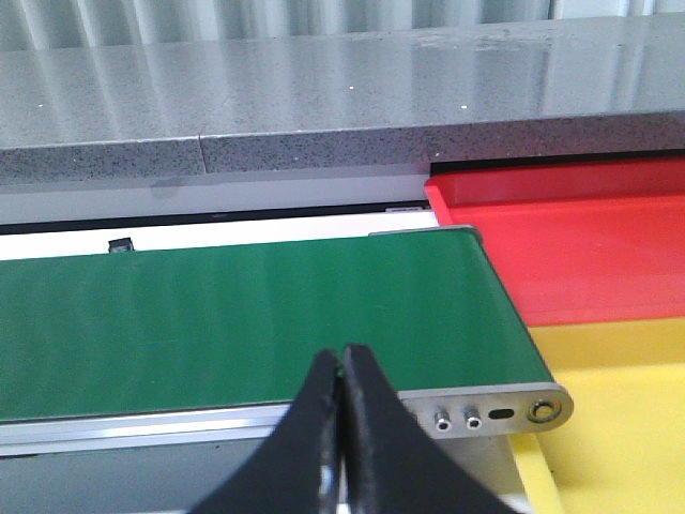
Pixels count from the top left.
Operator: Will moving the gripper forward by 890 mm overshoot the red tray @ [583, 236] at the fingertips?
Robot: Yep.
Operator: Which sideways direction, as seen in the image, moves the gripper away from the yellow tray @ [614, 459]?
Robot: Left.
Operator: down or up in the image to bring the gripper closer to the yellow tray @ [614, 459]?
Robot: Down.
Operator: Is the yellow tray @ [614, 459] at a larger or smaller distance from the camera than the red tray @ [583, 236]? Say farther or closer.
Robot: Closer.
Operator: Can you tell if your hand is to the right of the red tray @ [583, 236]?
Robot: Nope.
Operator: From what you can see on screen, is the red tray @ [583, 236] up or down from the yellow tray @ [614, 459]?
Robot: Up.
